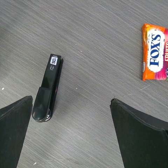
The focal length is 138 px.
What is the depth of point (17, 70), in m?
0.33
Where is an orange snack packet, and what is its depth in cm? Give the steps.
Position in the image: (164, 52)
Edge pixels: (163, 27), (163, 80)
Span in the image = 80 − 27 = 53 px
Physical span ≈ 12.4 cm
Depth = focal length × physical span / span in the image = 138 × 12.4 / 53 = 32.3 cm
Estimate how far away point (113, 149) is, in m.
0.31
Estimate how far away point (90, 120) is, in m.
0.32
